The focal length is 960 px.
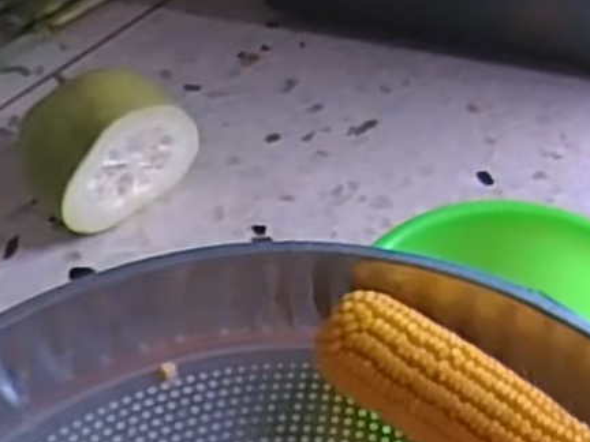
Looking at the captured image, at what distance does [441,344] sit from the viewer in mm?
501

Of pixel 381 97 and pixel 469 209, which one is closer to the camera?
pixel 469 209

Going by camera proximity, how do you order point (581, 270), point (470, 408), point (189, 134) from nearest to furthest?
point (470, 408) < point (581, 270) < point (189, 134)

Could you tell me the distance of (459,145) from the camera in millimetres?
1198

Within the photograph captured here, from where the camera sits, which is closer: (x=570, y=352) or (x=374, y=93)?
(x=570, y=352)

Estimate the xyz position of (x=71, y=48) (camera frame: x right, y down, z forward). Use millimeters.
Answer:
(-298, -232, 1336)

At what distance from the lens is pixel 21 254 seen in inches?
42.96

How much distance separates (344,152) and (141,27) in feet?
1.229

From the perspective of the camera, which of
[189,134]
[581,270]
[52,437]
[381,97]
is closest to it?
[52,437]

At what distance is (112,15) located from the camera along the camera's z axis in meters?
1.385

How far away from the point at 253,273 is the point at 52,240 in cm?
58.8

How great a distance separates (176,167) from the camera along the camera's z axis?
1.126 metres

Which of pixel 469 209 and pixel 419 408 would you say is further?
pixel 469 209

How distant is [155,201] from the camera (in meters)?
1.143

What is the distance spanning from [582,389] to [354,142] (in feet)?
2.351

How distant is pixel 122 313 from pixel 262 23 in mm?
891

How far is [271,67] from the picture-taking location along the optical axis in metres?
1.314

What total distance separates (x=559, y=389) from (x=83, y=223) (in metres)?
0.666

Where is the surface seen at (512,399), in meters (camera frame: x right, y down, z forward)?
(0.111, 0.091, 0.479)

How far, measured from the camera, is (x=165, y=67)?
1304 millimetres

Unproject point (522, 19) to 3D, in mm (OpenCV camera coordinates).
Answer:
(300, -266, 1255)

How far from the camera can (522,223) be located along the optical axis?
38.62 inches

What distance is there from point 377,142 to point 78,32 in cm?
45.6
